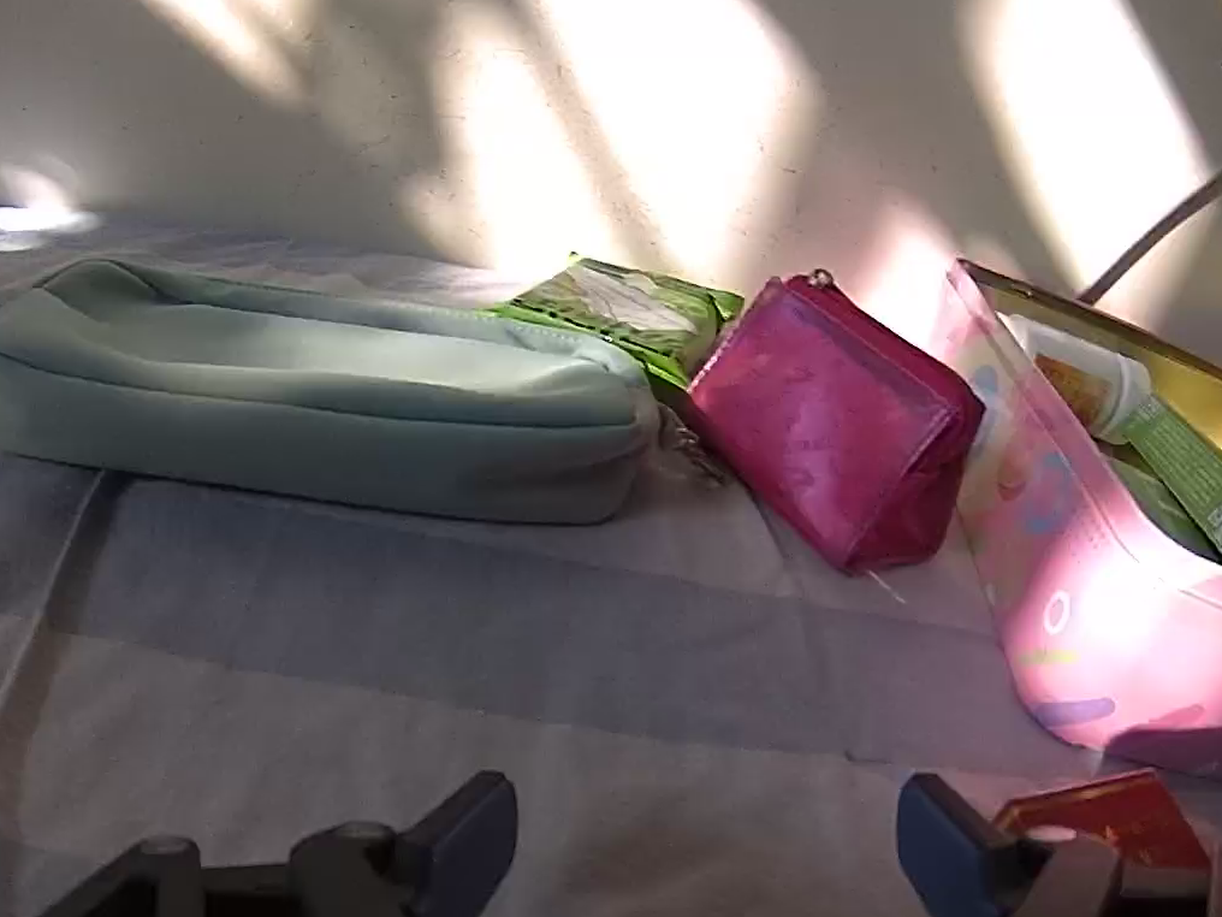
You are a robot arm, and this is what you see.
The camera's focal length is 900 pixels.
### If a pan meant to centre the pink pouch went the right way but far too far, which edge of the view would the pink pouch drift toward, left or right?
left

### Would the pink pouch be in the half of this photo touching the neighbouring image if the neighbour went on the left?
no

